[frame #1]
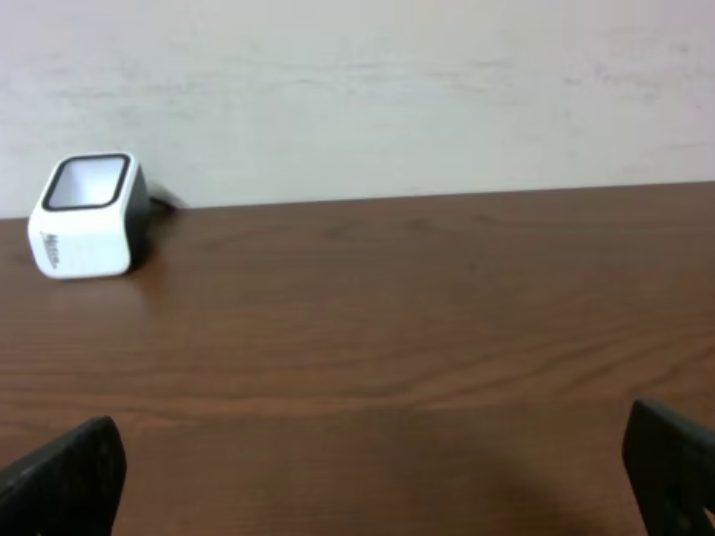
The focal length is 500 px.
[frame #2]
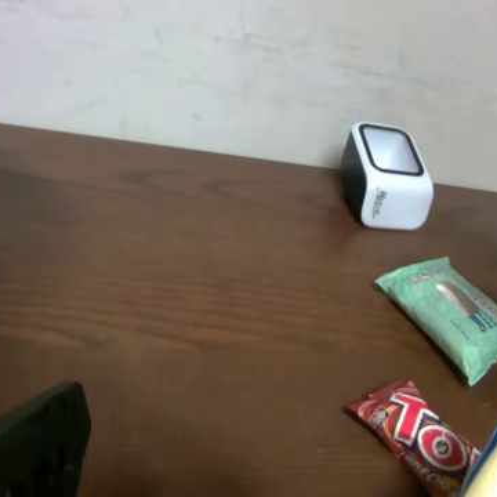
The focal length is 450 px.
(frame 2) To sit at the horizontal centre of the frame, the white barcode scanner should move left.
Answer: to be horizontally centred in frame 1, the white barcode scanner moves right.
